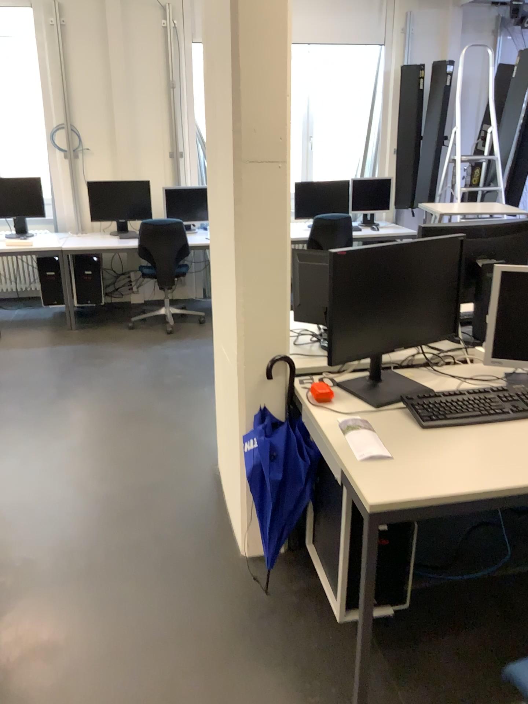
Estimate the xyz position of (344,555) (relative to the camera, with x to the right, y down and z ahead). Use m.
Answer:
(0.22, 0.57, 1.58)

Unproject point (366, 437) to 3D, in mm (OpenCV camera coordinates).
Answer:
(296, 268, 1694)

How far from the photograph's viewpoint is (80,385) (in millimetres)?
3941

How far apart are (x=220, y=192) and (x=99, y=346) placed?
9.97 feet

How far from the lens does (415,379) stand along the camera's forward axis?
2.06m

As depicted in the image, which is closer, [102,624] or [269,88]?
[269,88]

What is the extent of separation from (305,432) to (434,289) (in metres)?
0.66

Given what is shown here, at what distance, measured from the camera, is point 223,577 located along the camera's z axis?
220cm

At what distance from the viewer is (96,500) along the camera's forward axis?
2.67 m

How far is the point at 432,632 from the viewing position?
1952 mm

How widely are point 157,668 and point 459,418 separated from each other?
121cm

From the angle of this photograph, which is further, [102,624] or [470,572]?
[470,572]

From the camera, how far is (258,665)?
72.0 inches

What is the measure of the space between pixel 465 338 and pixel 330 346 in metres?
0.75

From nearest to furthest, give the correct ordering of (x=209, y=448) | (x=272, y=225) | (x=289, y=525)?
1. (x=272, y=225)
2. (x=289, y=525)
3. (x=209, y=448)

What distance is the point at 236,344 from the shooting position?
206 cm

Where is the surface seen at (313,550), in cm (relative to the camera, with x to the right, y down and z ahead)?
(18, 72, 207)

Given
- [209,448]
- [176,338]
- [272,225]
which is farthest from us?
[176,338]

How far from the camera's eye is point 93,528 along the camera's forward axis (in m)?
2.48

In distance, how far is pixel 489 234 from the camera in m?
2.52

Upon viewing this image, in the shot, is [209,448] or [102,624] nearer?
[102,624]

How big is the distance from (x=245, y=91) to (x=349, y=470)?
3.81 ft

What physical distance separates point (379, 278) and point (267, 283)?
0.38 meters
